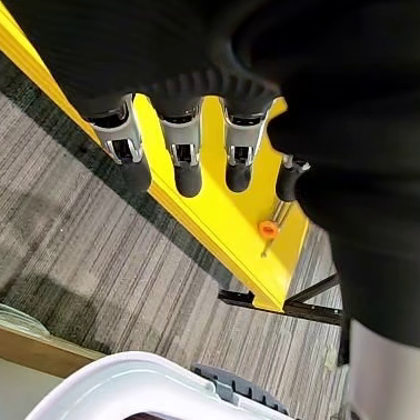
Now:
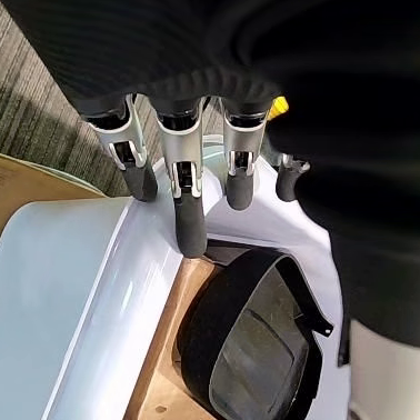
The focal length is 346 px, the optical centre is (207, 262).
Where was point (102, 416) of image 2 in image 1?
out of view
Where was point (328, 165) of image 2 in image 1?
on the gripper
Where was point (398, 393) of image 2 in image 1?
on the gripper
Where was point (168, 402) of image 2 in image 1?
out of view
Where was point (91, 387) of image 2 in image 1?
out of view
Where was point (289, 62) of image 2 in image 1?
on the gripper
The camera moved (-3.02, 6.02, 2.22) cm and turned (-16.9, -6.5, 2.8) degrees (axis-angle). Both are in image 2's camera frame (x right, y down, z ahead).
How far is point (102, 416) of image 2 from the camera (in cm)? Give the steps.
Same point in image 1: out of view, so can't triangulate
Depth ≈ 14.7 cm
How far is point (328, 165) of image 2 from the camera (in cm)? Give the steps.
Same point in image 1: it moves with the camera, so can't triangulate
Depth ≈ 6.0 cm
